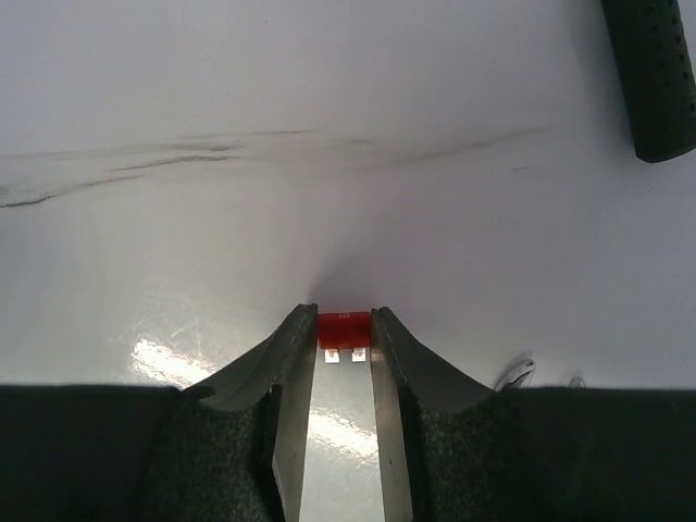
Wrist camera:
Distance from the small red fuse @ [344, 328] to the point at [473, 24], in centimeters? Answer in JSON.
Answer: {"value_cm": 10.5}
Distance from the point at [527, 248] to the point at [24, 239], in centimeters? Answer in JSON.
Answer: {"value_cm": 17.3}
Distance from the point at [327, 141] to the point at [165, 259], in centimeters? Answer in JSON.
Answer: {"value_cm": 6.8}
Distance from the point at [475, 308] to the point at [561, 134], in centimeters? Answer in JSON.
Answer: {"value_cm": 6.5}
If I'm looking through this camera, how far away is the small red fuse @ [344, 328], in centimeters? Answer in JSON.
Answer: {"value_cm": 14.5}
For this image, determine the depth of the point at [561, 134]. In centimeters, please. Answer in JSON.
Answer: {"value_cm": 14.0}
